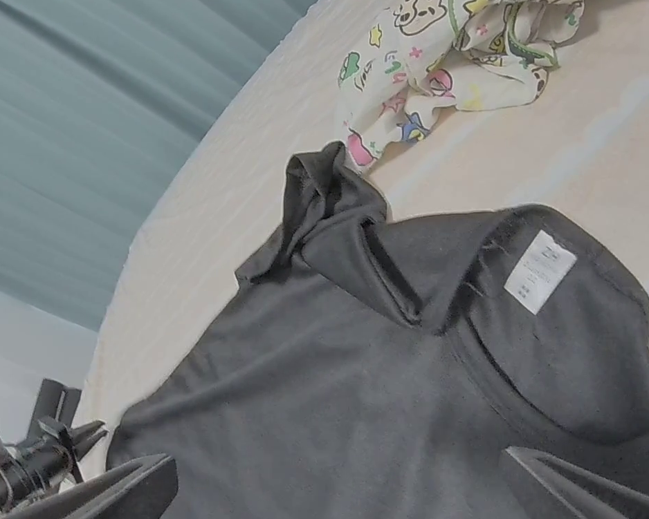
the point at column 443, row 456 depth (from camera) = 14 cm
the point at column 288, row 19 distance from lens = 128 cm
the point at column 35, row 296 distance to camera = 201 cm
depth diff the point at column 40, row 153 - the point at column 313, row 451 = 126 cm
